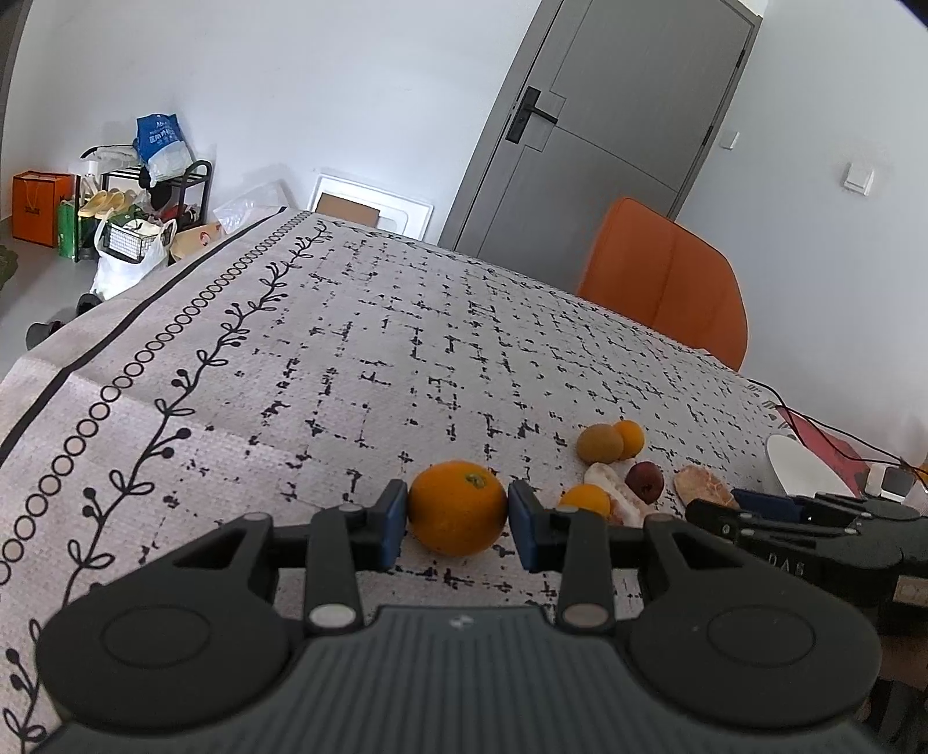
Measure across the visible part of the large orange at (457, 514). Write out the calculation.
Real span ≈ 3.3 cm
Opposite edges: (457, 460), (457, 557)
Span in the image = 557 - 460 = 97 px
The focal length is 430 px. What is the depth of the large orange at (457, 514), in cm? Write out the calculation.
Distance from the camera = focal length · real span / span in the image = 430 · 3.3 / 97 = 14.6 cm
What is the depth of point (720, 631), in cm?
4.9
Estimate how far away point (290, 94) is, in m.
1.262
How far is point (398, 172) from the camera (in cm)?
148.2
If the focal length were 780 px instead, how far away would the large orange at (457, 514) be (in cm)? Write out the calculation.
Distance from the camera = focal length · real span / span in the image = 780 · 3.3 / 97 = 26.5 cm
